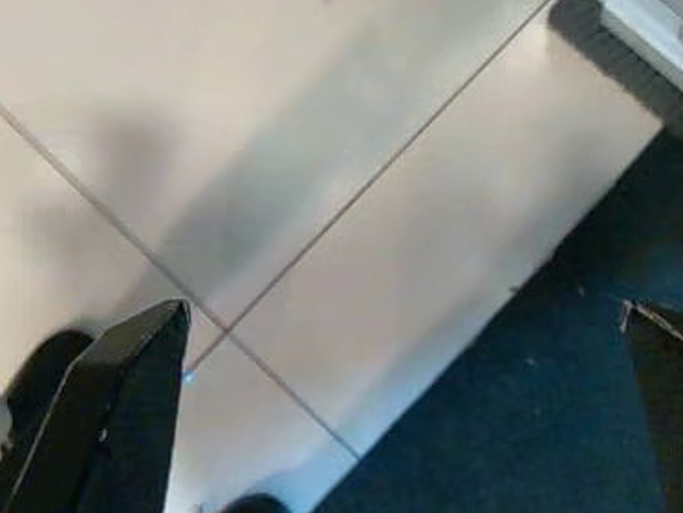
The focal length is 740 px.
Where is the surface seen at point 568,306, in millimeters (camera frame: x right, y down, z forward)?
(206, 45, 681)

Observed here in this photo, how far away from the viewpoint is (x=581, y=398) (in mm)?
679

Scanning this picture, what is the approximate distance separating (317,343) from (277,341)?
0.121ft

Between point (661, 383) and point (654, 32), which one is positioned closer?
point (661, 383)

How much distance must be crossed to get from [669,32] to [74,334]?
0.607 metres

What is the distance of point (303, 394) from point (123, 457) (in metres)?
0.613

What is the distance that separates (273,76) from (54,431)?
66.6cm

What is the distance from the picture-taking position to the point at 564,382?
2.230 feet

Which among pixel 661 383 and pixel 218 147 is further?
pixel 218 147

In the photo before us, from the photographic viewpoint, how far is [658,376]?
0.104 meters

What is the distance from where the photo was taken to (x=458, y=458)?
2.195 feet

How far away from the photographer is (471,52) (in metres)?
0.725

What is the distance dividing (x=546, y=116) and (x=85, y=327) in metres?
0.479

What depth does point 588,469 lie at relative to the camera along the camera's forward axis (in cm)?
67.3

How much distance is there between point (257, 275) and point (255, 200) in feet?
0.232

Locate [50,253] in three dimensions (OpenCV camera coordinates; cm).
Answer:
(-26.9, -0.3, 69.1)

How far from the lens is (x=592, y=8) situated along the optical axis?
2.357 ft

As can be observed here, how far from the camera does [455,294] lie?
0.696m

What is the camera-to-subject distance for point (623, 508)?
673mm

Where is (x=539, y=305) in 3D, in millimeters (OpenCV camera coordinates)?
(180, 43, 684)
